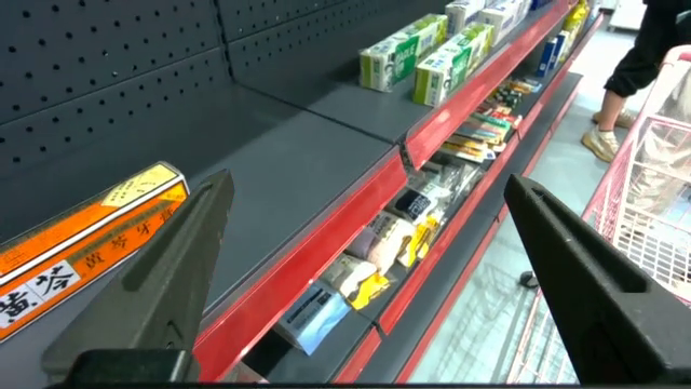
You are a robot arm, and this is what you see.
What's the spatial distance between the point at (612,281) and the grey shelf located at (282,163)?
[A] 58.1 cm [B] 11.8 cm [C] 34.1 cm [D] 20.1 cm
C
How far back from the lens is the grey shelf located at (282,163)?
[A] 39.4 cm [B] 10.9 cm [C] 20.7 cm [D] 74.8 cm
A
What distance separates the point at (532,306) from the camera?
[A] 126.9 cm [B] 270.4 cm
A
Pick the nearer of the point at (559,304) and the point at (401,346).
[A] the point at (401,346) [B] the point at (559,304)
B
Checking: how far is the point at (612,281) from my camera right now?
[A] 4.3 cm [B] 8.5 cm
B
distance camera the point at (519,339)
[A] 53.9 cm [B] 116.2 cm [C] 540.1 cm [D] 250.5 cm
B
How far is the point at (415,193) from where the picture was taken?
[A] 82.3 cm [B] 163.1 cm [C] 115.8 cm
A
From this vantage point, how far off is the point at (409,297)?
[A] 134.3 cm [B] 46.2 cm [C] 78.8 cm [D] 228.9 cm
C
